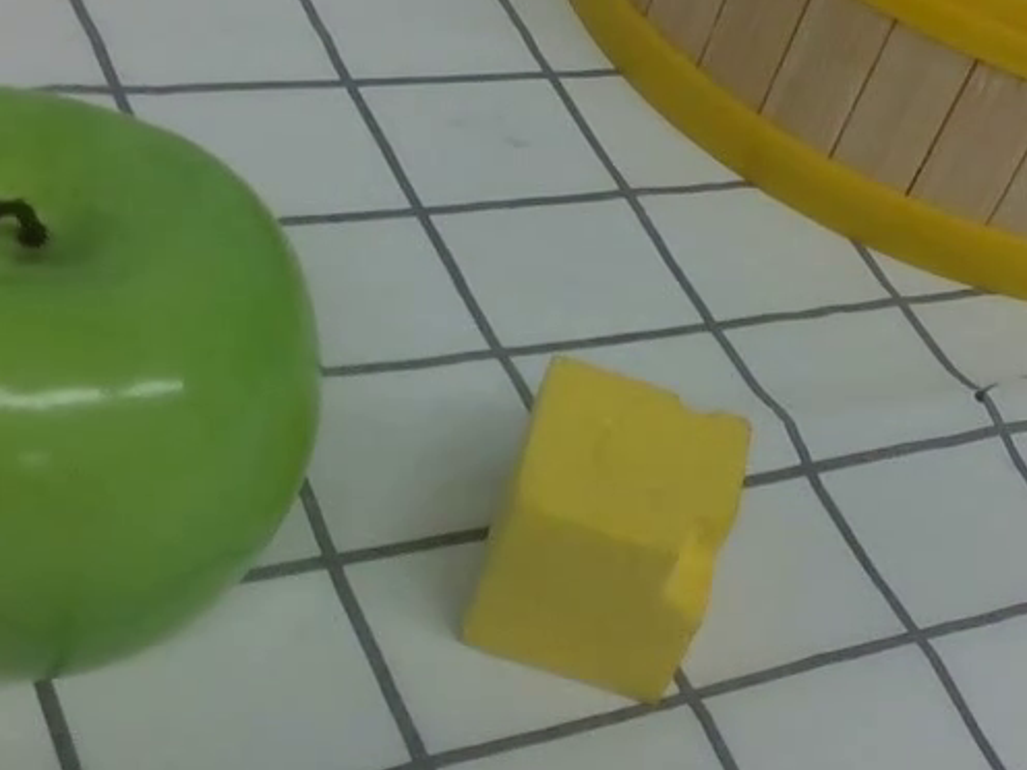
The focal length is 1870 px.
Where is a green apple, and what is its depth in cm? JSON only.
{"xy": [7, 319], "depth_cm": 22.4}
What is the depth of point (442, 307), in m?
0.348
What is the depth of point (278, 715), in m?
0.276
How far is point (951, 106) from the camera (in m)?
0.379
